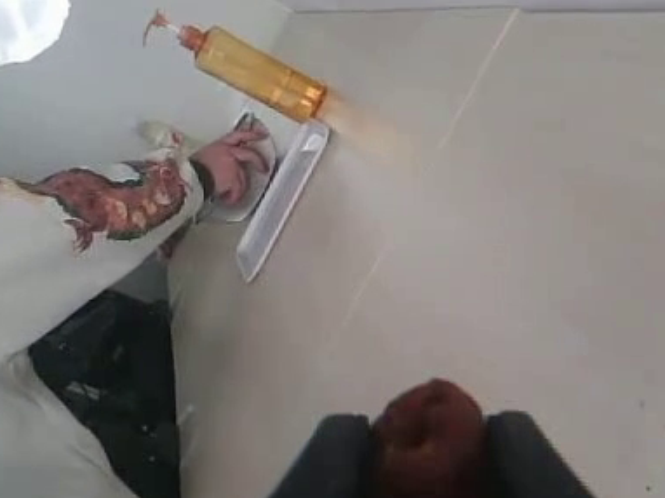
Q: how far the dark reddish date at (x=430, y=490) from the spot at pixel (x=89, y=349)
Measure in metres.
A: ~1.52m.
Q: Measure the straight-line distance from the spot at pixel (x=148, y=122) to the spot at pixel (x=530, y=331). Measure in metres.
A: ~1.31m.
Q: How far into the scene is the dark reddish date at (x=430, y=490), counting from the camera in metres?
A: ~0.10m.
Q: what depth is the spot at pixel (x=408, y=173) at
Measure in metres.
A: ~0.86m.
Q: How far back from the lens is the spot at pixel (x=40, y=68) in metres?
A: ~1.64m.
